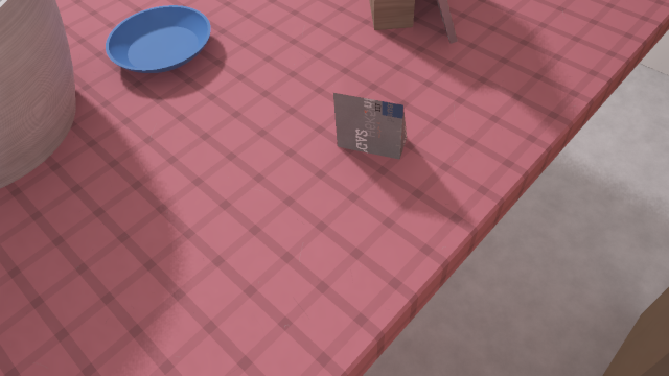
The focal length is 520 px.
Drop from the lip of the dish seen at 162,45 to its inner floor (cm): 1 centimeter
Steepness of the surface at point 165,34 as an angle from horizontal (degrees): 0°
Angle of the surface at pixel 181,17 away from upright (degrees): 44°
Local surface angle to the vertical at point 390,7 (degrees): 0°
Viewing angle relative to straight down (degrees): 38°
